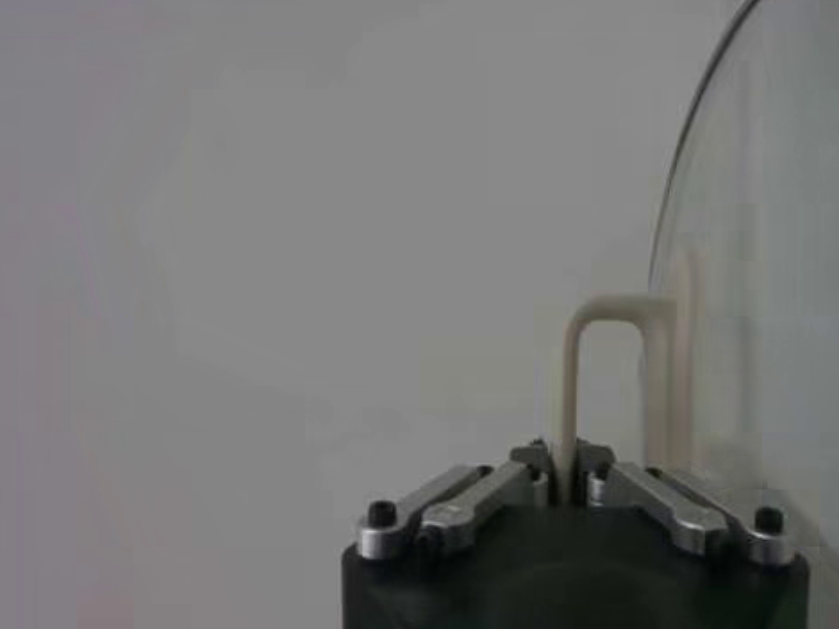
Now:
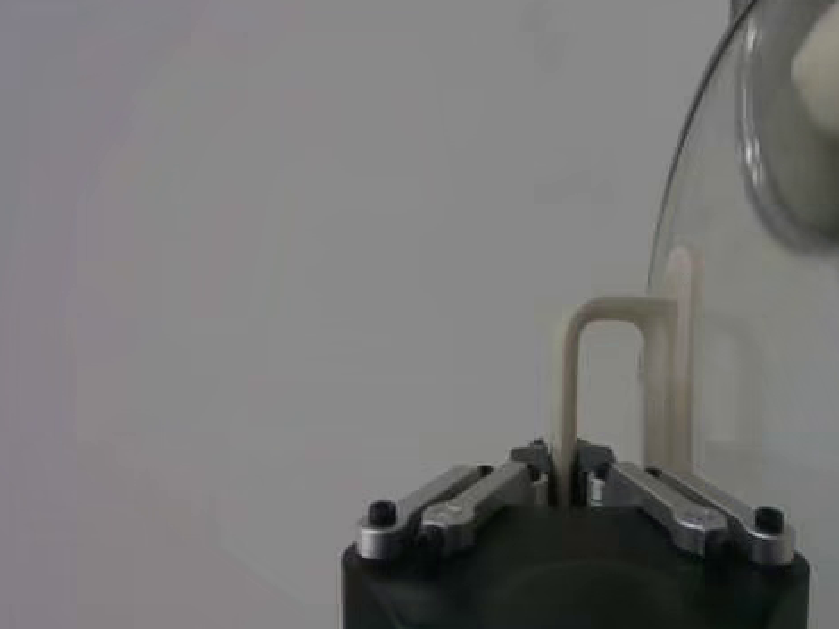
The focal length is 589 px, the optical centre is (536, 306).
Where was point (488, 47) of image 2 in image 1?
out of view
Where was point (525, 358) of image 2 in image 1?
[376, 99]
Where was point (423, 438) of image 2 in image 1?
[288, 193]
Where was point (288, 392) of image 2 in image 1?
[149, 164]
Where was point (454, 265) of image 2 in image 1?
[291, 11]
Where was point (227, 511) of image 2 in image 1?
[113, 289]
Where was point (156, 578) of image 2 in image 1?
[58, 360]
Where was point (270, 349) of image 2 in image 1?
[123, 123]
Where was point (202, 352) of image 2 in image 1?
[55, 135]
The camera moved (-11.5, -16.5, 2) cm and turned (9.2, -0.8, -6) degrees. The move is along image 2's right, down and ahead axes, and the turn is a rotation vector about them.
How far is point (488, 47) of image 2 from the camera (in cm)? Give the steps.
Same point in image 1: out of view, so can't triangulate
Depth by eye ≈ 55.9 cm
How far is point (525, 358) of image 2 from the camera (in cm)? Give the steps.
Same point in image 1: (376, 99)
Lens distortion: small
Corrected for the turn = (376, 99) rotated by (-9.2, 0.8, 6) degrees = (408, 187)
Disparity in y = 187 − 358 = -171 px
Pixels from centre = 187 − 306 = -119 px
Depth = (focal length × move down − pixels from centre × move ahead) / disparity = (589 × (-16.5) − (-119) × 2) / (-171) = (-9718.5 − (-238)) / (-171) = -9480.5 / (-171) = 55.4 cm
